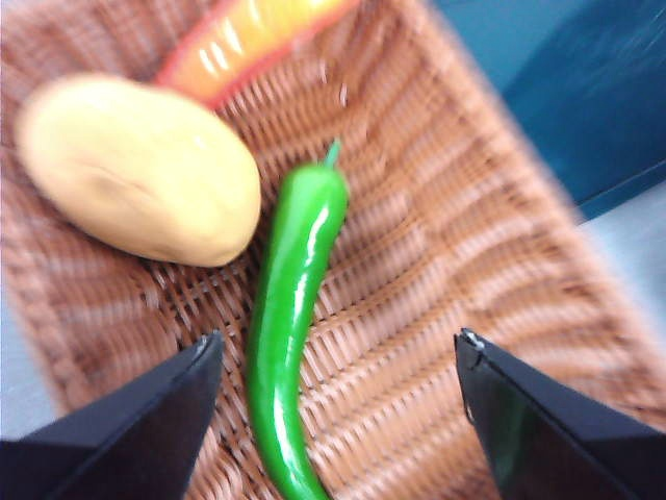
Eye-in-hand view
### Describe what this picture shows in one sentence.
Two dark gripper fingers reach over a brown woven basket holding a long green pepper, a yellow potato-like object and a partly visible orange-red item.

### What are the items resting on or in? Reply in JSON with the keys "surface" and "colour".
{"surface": "woven basket", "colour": "brown"}

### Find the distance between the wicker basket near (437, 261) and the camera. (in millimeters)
Roughly 247 millimetres.

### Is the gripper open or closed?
The gripper is open.

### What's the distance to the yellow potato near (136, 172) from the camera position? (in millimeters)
Roughly 179 millimetres.

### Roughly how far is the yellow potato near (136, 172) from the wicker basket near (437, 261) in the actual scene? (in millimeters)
Roughly 149 millimetres.

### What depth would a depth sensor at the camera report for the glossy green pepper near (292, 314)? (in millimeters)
Roughly 208 millimetres.

